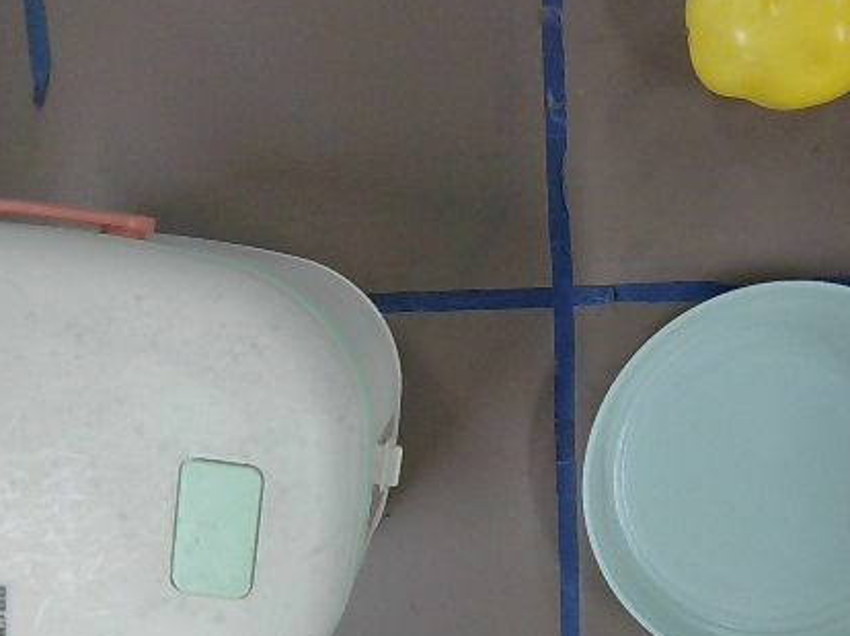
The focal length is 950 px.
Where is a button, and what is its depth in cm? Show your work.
Pixel: (218, 511)
Edges: (211, 594), (222, 462)
Size in the image = √((222 − 211)² + (594 − 462)²) = 132 px
True size ≈ 4.5 cm
Distance from the camera = focal length × true size / size in the image = 950 × 4.5 / 132 = 32.4 cm
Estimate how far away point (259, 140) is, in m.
0.458
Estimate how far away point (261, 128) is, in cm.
45.7
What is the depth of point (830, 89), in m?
0.418
